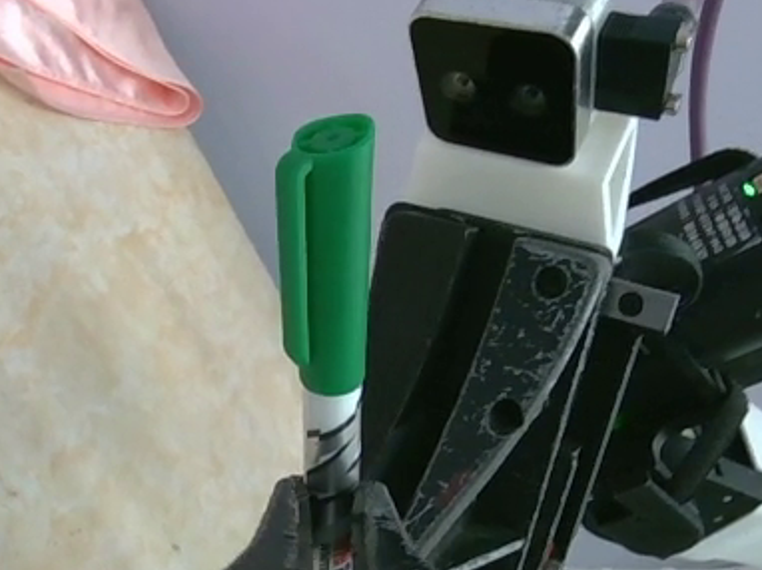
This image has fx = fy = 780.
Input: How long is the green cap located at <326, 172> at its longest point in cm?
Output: 4.2
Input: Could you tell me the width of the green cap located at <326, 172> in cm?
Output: 1.3
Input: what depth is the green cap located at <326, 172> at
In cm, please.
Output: 10.5
